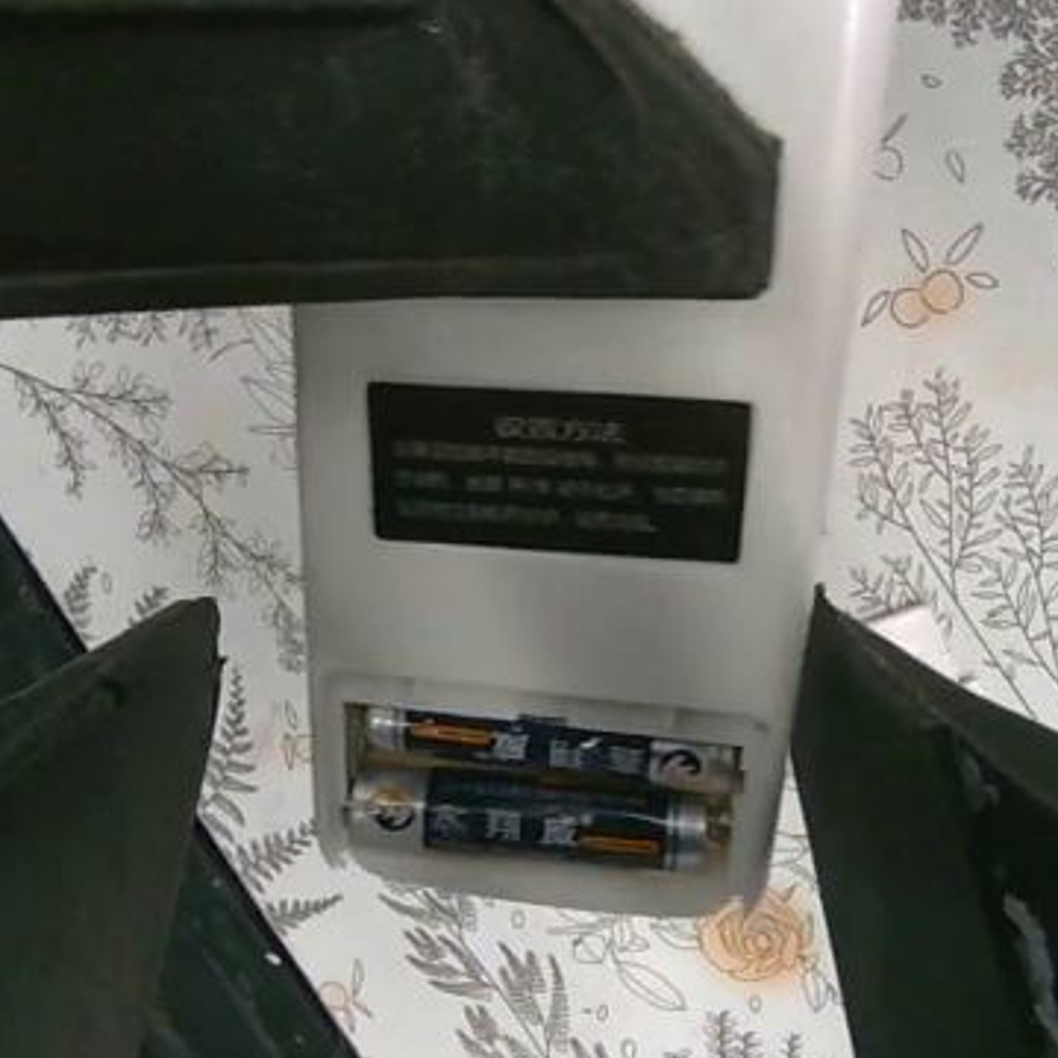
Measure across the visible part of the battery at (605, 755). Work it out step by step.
Actual size ~ 4.2 cm
Edge pixels: (362, 723), (738, 773)
Apparent size = sqrt((738 - 362)**2 + (773 - 723)**2) = 379 px
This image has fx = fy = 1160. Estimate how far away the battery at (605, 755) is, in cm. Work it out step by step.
Depth = focal length * actual size / apparent size = 1160 * 4.2 / 379 = 12.9 cm
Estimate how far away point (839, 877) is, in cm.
12.3
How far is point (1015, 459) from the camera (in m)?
0.265
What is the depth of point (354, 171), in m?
0.095
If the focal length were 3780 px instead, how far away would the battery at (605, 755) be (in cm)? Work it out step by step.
Depth = focal length * actual size / apparent size = 3780 * 4.2 / 379 = 41.9 cm
